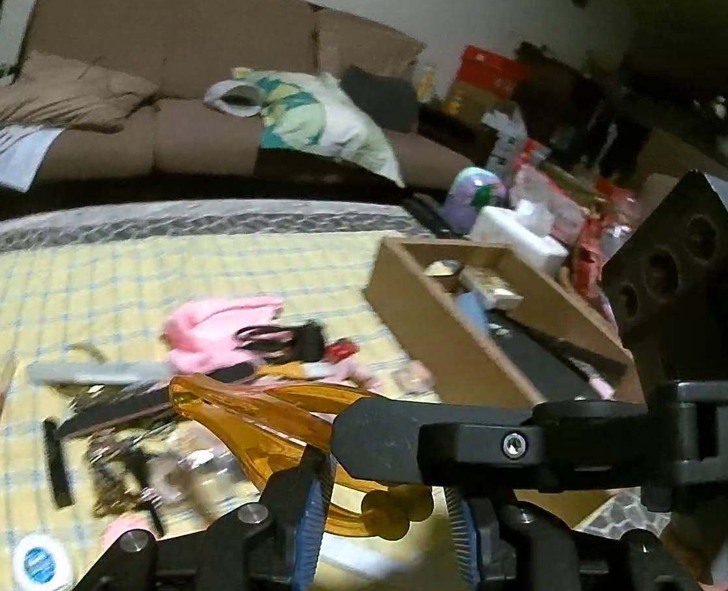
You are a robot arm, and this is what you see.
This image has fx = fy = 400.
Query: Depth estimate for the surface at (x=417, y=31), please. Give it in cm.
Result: 187.4 centimeters
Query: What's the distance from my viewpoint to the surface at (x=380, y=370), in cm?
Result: 41.0 centimeters
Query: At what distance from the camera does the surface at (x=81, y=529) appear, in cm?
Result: 18.5 centimeters
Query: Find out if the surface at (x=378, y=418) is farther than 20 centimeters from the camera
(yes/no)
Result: no
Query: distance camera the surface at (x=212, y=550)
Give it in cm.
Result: 6.0 centimeters
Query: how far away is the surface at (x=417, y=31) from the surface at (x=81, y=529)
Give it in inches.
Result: 93.9 inches
